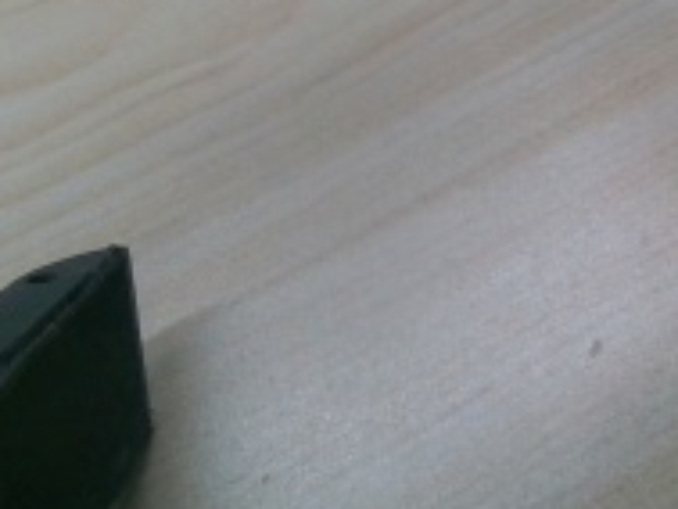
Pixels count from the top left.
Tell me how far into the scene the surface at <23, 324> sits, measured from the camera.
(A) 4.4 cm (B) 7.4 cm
B
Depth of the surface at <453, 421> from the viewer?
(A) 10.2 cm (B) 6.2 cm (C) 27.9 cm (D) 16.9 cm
A
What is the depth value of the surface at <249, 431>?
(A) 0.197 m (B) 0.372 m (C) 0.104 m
C
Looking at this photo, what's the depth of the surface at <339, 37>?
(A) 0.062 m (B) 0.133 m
B
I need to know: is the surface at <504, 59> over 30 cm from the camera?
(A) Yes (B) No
B
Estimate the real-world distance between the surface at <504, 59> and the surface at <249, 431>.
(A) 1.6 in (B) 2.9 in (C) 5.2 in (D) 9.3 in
B
